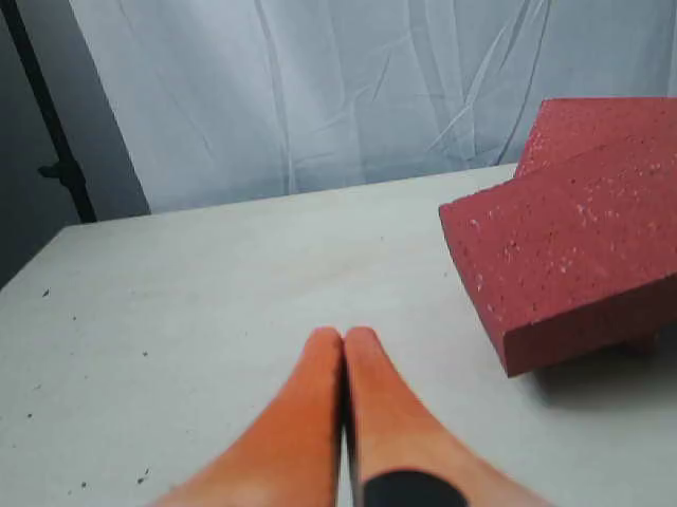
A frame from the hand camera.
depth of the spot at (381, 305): 45.7 cm
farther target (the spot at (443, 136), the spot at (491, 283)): the spot at (443, 136)
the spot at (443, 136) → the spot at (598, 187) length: 39.1 cm
